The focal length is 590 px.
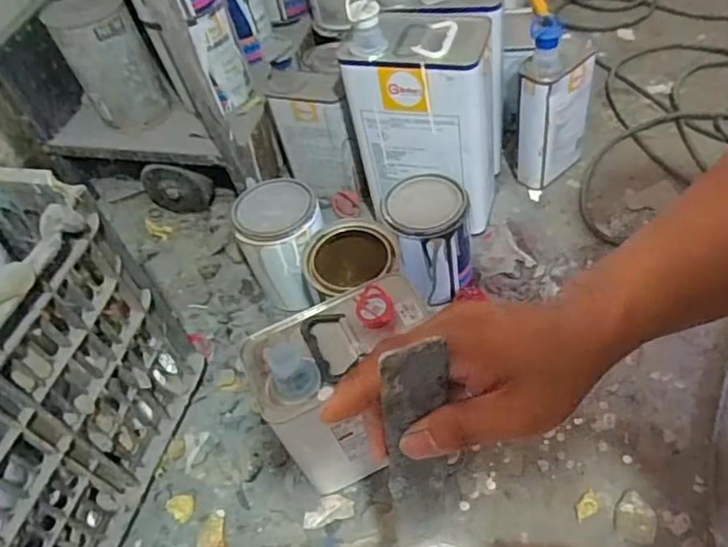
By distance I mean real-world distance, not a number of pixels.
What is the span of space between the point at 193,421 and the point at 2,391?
242 millimetres

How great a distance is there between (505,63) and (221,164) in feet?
1.410

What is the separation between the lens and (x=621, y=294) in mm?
278

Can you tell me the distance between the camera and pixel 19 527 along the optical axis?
0.499 metres

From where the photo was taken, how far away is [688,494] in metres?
0.532

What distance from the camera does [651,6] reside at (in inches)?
45.93

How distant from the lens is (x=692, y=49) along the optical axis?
1.070 metres

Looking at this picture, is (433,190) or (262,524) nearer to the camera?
(262,524)

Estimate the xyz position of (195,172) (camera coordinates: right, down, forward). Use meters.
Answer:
(-0.232, -0.136, 0.903)

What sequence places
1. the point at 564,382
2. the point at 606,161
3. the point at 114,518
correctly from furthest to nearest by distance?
1. the point at 606,161
2. the point at 114,518
3. the point at 564,382

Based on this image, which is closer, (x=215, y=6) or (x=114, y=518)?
(x=114, y=518)

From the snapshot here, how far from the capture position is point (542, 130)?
81.0 cm

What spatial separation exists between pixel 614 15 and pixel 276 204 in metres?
0.834

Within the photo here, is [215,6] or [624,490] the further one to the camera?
[215,6]

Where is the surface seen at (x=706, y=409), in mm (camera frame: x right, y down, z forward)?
(377, 148, 589)

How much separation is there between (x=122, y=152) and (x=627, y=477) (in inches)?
30.55

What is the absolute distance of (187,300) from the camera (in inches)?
33.65

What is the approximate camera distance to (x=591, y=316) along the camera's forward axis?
0.275 meters

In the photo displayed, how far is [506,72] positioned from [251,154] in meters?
0.390

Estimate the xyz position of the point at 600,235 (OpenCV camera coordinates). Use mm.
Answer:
(334, -52, 799)

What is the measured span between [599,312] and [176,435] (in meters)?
0.546

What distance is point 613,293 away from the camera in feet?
0.912

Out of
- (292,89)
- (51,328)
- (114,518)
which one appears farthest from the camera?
(292,89)
